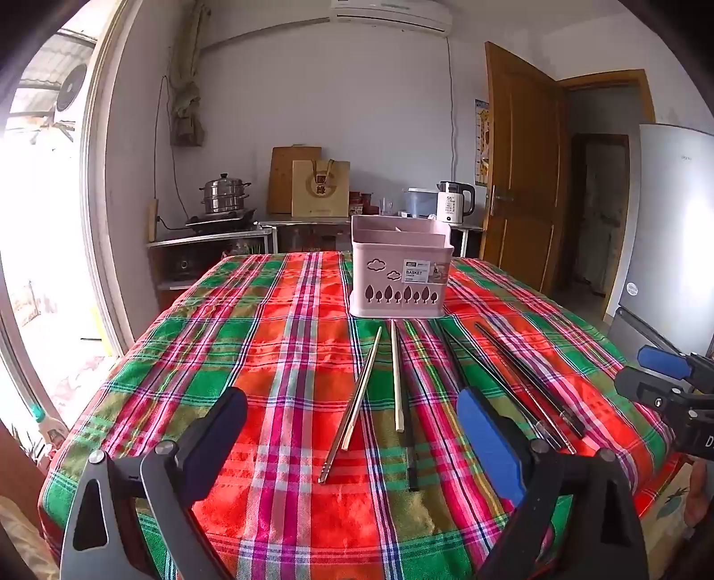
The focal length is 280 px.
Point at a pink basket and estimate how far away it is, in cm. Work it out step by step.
Position in the image: (400, 256)
Endpoints: (353, 266), (449, 268)
Size in the image = √((449 - 353)² + (268 - 266)²) = 96 px
Actual size ≈ 14.0 cm
Distance from the camera = focal length × actual size / size in the image = 280 × 14.0 / 96 = 40.8 cm
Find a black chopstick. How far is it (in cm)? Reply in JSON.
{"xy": [524, 369], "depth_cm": 28.6}
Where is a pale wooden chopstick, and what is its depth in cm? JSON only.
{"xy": [373, 353], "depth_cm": 31.1}
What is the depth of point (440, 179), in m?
1.651
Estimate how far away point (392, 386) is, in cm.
27.3
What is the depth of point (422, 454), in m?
0.194
